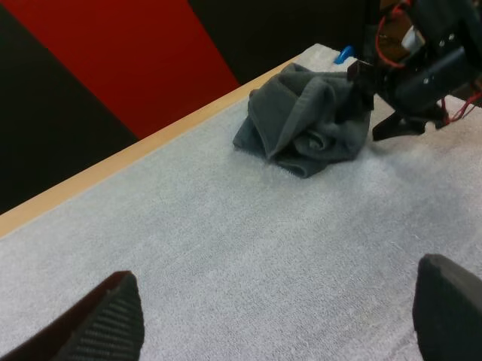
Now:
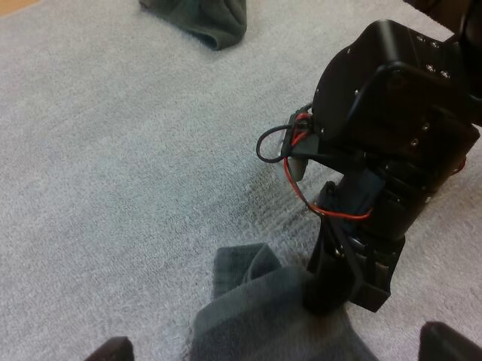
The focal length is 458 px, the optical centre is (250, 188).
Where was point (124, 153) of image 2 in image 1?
[229, 285]
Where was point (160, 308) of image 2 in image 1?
out of view
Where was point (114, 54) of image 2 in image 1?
[215, 192]
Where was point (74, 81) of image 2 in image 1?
[182, 221]
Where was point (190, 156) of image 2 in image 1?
[289, 283]
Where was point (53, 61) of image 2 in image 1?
[163, 204]
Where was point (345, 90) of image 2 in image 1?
moved
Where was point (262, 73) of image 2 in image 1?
[350, 195]
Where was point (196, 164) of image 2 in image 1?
[297, 291]
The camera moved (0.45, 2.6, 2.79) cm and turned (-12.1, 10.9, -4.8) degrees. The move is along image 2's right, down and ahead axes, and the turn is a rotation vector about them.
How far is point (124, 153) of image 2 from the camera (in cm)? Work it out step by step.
Same point in image 1: (229, 285)
Lens distortion: small
With the camera's turn undone = (229, 285) rotated by (12.1, -10.9, 4.8) degrees = (137, 182)
Disparity in y = 182 - 153 = 29 px
Pixels from centre = 182 - 188 = -6 px
Depth = (focal length * move down - pixels from centre * move ahead) / disparity = (458 * 2.6 - (-6) * 2.79) / 29 = (1190.8 - (-16.74)) / 29 = 1207.54 / 29 = 41.6 cm
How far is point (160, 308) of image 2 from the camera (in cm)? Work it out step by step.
Same point in image 1: out of view, so can't triangulate
Depth ≈ 34.8 cm
